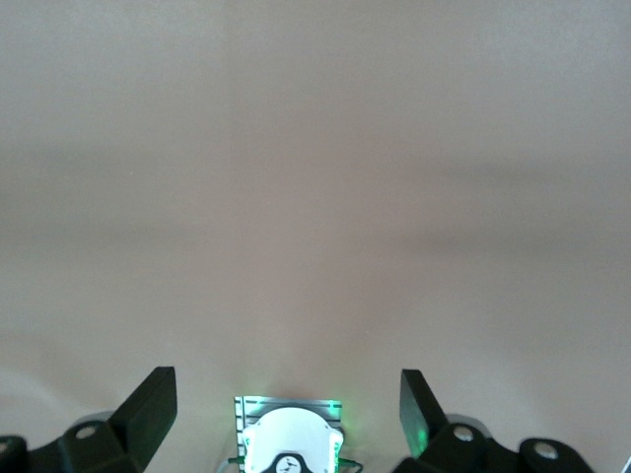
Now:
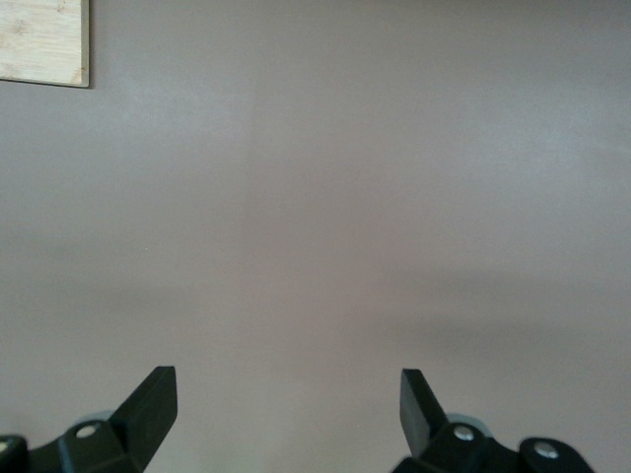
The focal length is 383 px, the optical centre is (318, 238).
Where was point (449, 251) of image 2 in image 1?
[458, 153]
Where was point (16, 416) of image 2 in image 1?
[42, 340]
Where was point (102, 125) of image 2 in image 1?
[50, 31]
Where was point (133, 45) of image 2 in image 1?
out of view
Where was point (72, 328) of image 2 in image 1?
[73, 259]
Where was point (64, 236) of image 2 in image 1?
[42, 166]
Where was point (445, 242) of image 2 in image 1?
[454, 143]
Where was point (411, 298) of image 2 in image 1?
[417, 205]
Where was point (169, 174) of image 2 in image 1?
[140, 86]
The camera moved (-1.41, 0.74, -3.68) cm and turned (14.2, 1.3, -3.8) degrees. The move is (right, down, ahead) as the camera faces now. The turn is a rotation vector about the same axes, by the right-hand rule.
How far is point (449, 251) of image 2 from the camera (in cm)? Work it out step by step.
Match in image 1: (458, 153)
Lens distortion: small
With the camera's turn undone = (458, 153) rotated by (-14.2, -1.3, 3.8) degrees = (448, 258)
Shift in y = 258 - 251 = 7 px, too small to triangulate
Estimated depth ~ 55.3 cm
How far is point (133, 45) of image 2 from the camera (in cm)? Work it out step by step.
Match in image 1: out of view, so can't triangulate
Estimated depth ~ 51.6 cm
